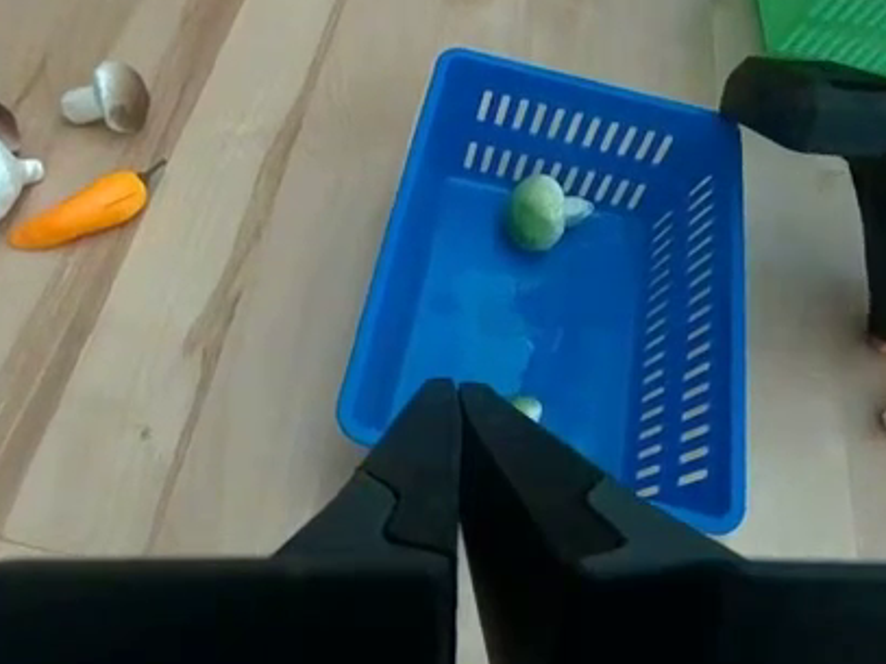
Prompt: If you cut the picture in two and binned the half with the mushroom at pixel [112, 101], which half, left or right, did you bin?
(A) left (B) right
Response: A

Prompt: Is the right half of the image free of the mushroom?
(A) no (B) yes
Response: B

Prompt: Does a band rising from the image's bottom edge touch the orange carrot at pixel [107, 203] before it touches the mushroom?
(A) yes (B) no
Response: A

